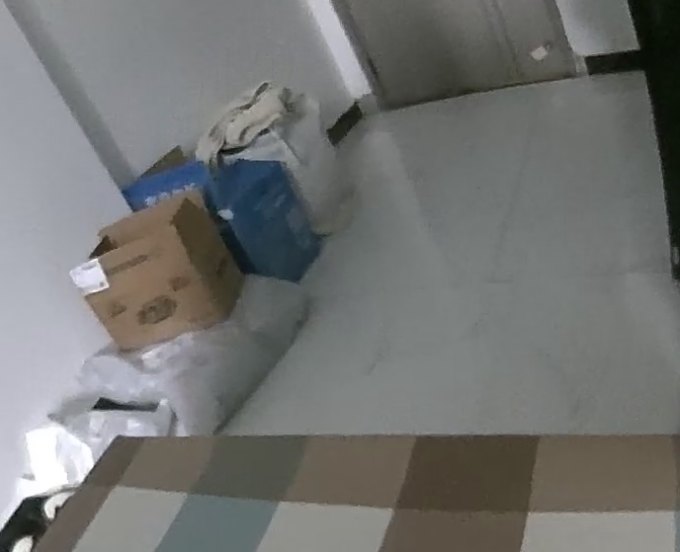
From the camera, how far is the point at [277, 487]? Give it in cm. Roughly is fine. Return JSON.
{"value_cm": 30}
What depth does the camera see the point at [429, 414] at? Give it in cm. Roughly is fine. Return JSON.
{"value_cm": 94}
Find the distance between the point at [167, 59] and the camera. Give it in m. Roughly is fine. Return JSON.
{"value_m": 1.59}
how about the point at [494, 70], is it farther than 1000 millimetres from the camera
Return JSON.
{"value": true}
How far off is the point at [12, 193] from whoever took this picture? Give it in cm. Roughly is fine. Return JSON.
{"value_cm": 111}
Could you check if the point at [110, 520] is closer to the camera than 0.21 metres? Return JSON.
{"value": false}
